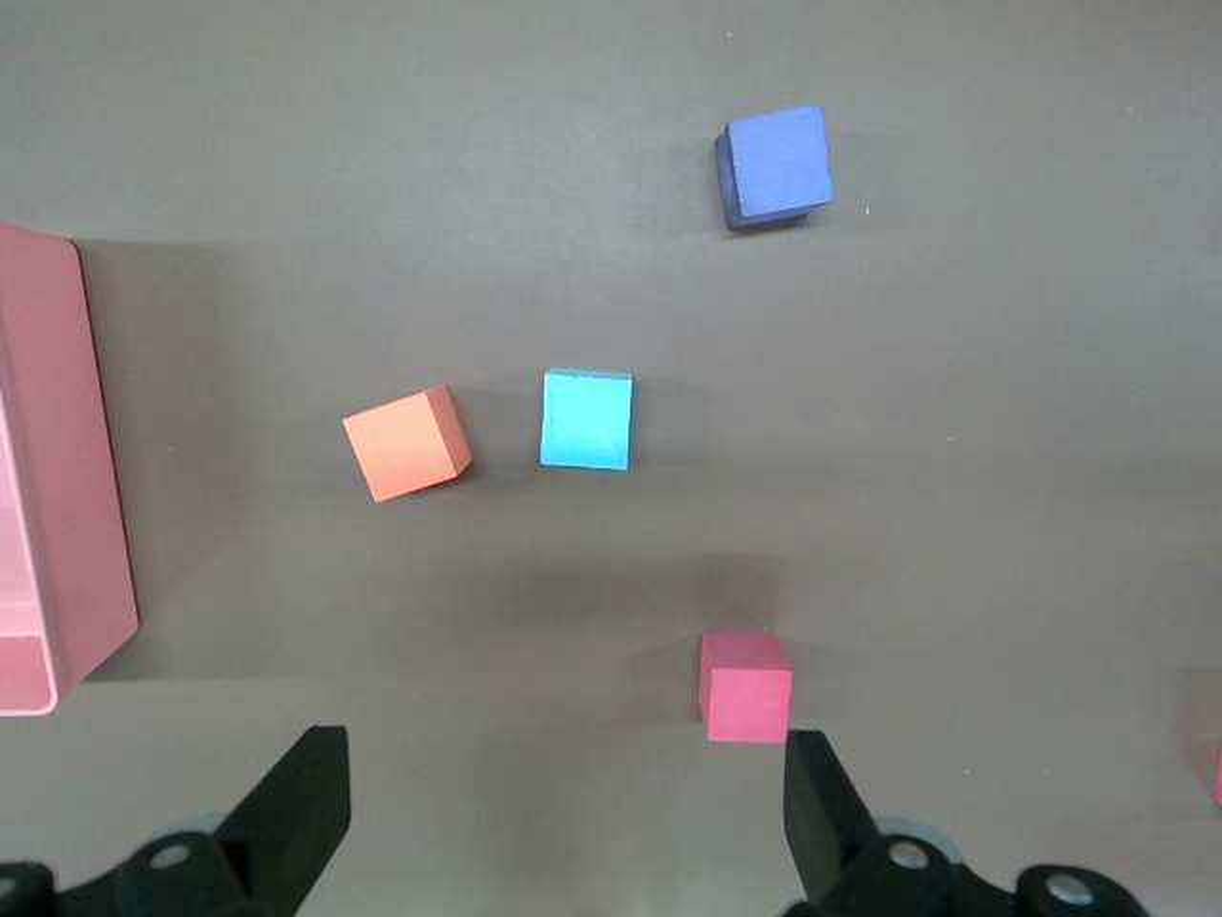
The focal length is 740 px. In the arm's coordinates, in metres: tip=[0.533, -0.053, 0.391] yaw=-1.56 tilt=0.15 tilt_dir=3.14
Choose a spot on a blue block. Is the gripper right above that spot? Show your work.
Blue block: pixel (587, 405)
Going straight down, the gripper lands at: (602, 441)
Offset right in the picture ≈ -0.010 m
Offset up in the picture ≈ 0.024 m
Picture right, in the arm's axes = (cos(yaw), sin(yaw)) = (cos(-1.56), sin(-1.56)) = (0.011, -1.000)
Picture up, in the arm's axes = (-sin(yaw), cos(yaw)) = (1.000, 0.011)
Move = offset right · picture right + offset up · picture up = -0.010 · (0.011, -1.000) + 0.024 · (1.000, 0.011) = (0.024, 0.010) m
New position = tip + move = (0.533, -0.053) + (0.024, 0.010) = (0.557, -0.043) m
Length of the move = √(0.024² + 0.010²) = 0.026 m
Lined up (within 0.02 m)? 0.026 ≥ 0.02, so no
